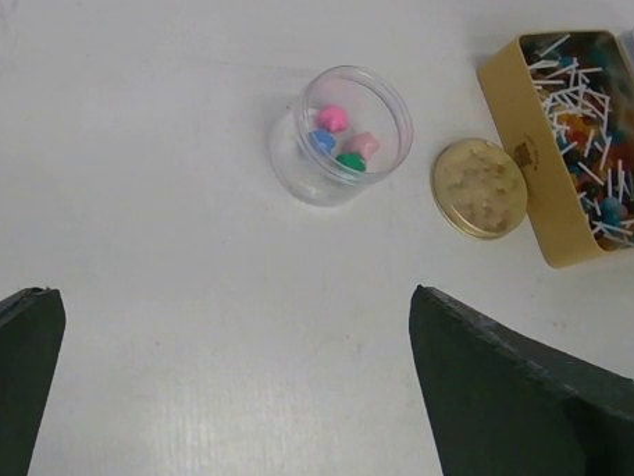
How far away from the viewer does the point at (x=54, y=233) sit, in meters? ~0.367 metres
0.3 metres: is the point at (x=77, y=32) farther than that from the camera? Reply YES or NO. YES
Length of the straight line joining the point at (x=494, y=28) and the point at (x=307, y=334), in meters? ~0.346 metres
Which one is closer to the lens, the point at (x=78, y=195) or the point at (x=455, y=395), in this image? the point at (x=455, y=395)
How distant is the point at (x=54, y=233) from the point at (x=78, y=195), in meters? ~0.030 metres
Could you work out the distance between the point at (x=549, y=451) and the point at (x=455, y=395), in meters? ~0.036 metres
Distance of the point at (x=549, y=451) from the lens, in meters? ~0.086 metres
